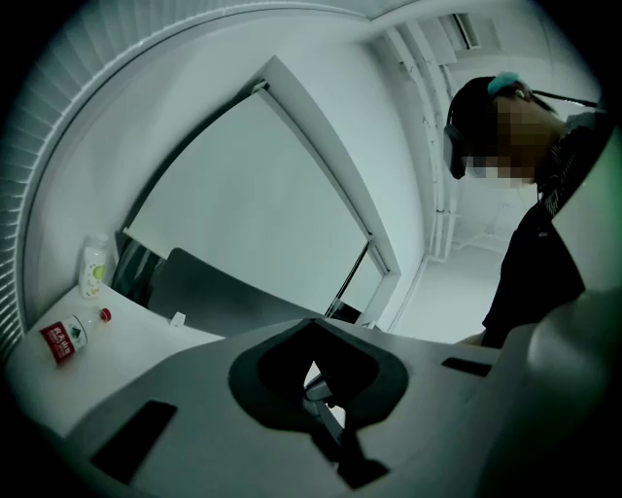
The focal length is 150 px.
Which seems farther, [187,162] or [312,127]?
[312,127]

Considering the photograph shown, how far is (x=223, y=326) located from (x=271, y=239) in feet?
1.384

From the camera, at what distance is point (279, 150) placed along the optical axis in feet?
1.952

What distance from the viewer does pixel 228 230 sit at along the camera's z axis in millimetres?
555

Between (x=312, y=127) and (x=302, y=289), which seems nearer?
(x=312, y=127)

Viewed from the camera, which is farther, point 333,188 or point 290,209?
point 333,188

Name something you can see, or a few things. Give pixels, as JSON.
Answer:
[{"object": "red cap", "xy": [104, 314]}, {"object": "pale bottle", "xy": [94, 268]}]

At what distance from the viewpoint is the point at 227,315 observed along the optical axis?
460 mm

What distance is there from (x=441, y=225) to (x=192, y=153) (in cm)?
273.8

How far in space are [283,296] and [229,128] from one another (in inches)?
33.32

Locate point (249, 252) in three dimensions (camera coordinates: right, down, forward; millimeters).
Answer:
(-277, 13, 631)

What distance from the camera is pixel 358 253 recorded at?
1174 mm

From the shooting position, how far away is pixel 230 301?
456 millimetres

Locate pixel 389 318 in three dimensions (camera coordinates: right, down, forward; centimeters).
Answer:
(114.6, 101.2, 189.0)

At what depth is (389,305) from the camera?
1660mm

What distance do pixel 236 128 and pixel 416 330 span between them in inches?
134.02

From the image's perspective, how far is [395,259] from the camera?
4.604ft

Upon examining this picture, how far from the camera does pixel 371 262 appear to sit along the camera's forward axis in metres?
1.471
